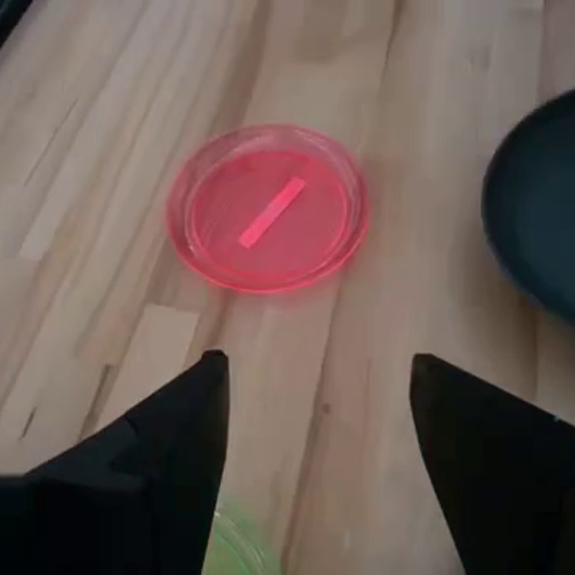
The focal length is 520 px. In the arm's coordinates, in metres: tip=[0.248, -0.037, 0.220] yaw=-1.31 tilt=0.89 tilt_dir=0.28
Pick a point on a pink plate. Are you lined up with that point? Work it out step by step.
Pink plate: pixel (265, 210)
Spot straight below the gripper: (315, 524)
Offset right in the image ≈ -0.030 m
Offset up in the image ≈ 0.225 m
Image right, in the arm's axes = (cos(yaw), sin(yaw)) = (cos(-1.31), sin(-1.31)) = (0.258, -0.966)
Image up, in the arm's axes = (-sin(yaw), cos(yaw)) = (0.966, 0.258)
Move = offset right × image right + offset up × image up = -0.030 × (0.258, -0.966) + 0.225 × (0.966, 0.258) = (0.210, 0.087) m
Target = tip + move = (0.248, -0.037) + (0.210, 0.087) = (0.458, 0.050) m
Distance to move = √(0.210² + 0.087²) = 0.227 m
Lined up (within 0.02 m)? 0.227 ≥ 0.02, so no
